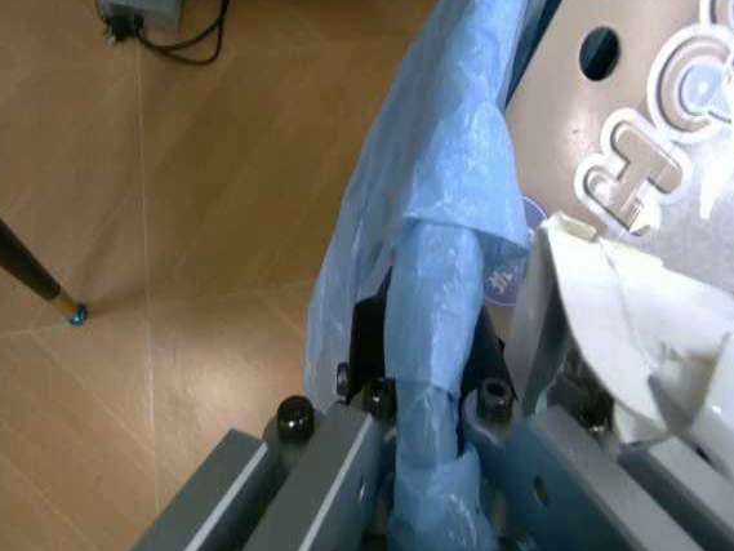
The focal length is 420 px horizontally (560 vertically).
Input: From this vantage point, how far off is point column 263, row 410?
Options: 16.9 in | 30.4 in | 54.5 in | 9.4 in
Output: 30.4 in
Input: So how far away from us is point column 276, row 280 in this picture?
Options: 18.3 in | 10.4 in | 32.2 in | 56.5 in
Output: 32.2 in
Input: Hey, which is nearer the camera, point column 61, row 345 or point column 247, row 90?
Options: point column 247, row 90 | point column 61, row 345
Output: point column 61, row 345
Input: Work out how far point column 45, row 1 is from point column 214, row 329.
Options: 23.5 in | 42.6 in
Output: 23.5 in
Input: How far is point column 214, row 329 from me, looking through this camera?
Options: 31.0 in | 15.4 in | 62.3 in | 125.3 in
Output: 31.0 in
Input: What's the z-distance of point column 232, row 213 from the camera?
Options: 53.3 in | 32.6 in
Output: 32.6 in
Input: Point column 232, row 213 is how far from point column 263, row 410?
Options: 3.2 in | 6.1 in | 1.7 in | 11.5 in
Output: 11.5 in
